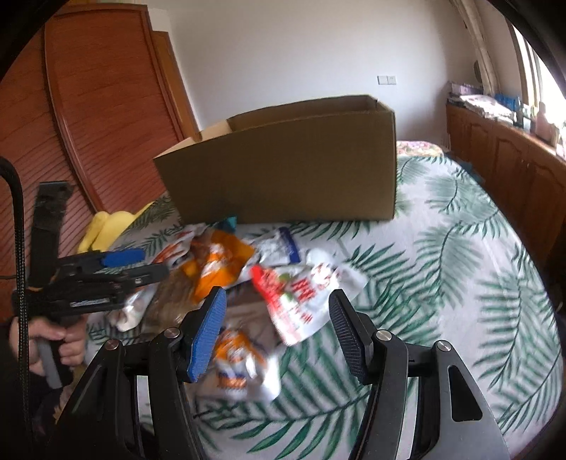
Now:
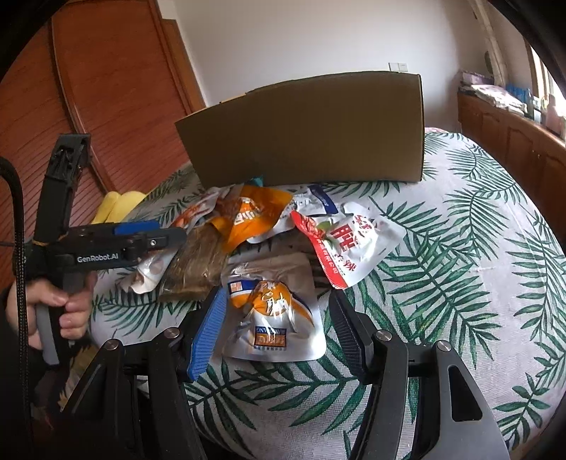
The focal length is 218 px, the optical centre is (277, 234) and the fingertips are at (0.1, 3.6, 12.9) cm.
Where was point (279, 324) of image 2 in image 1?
[238, 371]
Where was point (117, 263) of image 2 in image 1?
[106, 306]
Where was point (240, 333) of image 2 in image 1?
[206, 375]
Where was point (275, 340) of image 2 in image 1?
[235, 383]
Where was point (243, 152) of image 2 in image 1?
[218, 191]
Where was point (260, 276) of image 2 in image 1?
[226, 323]
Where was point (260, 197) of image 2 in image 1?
[229, 244]
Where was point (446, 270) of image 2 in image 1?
[404, 321]
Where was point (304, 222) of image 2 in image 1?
[265, 276]
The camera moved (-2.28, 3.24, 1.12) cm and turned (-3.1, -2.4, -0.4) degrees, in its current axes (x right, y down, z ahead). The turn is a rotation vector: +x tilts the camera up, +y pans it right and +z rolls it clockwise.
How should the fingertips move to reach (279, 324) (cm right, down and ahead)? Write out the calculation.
In image 1: (238, 371)
Lens distortion: too large to triangulate
Depth ~ 12.1 cm
Right of the camera ~ 0.1 cm
Down from the camera ~ 5.3 cm
Offset = (right, down, depth) - fingertips = (0.1, 5.3, 12.1) - (0.1, 3.6, 12.9) = (0.0, 1.7, -0.8) cm
Would the fingertips close on that exact spot? maybe
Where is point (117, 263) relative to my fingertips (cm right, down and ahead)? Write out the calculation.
In image 1: (106, 306)
Lens distortion: too large to triangulate
Depth ~ 12.4 cm
Right of the camera ~ -11.3 cm
Down from the camera ~ 2.0 cm
Offset = (right, down, depth) - fingertips = (-11.3, 2.0, 12.4) - (0.1, 3.6, 12.9) = (-11.4, -1.6, -0.5) cm
Would the fingertips close on that exact spot? no
